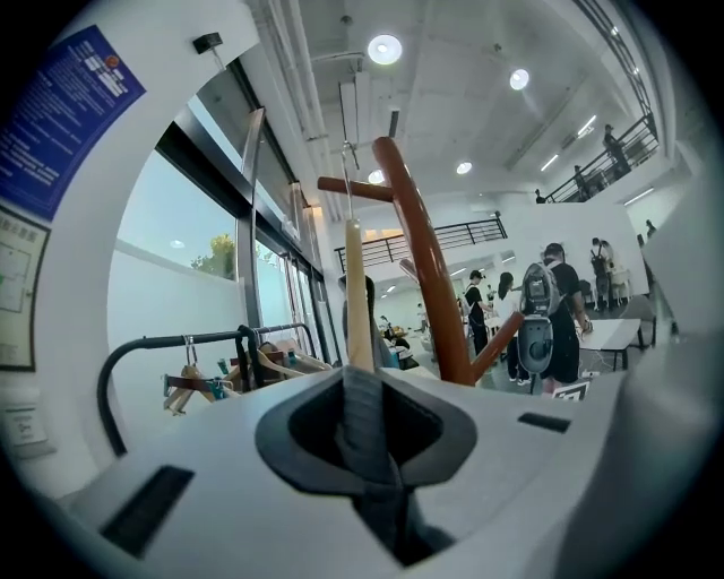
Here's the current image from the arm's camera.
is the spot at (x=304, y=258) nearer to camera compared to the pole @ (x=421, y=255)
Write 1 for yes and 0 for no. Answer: 0
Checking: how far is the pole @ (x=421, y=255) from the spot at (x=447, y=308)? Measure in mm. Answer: Roughly 56 millimeters.
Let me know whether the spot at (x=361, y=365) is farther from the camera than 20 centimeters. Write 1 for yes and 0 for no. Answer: 0
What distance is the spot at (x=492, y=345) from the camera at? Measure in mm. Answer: Roughly 146 millimeters.
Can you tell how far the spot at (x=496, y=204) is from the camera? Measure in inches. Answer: Roughly 197.4 inches.
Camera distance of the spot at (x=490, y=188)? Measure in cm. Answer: Roughly 457.4 centimeters.
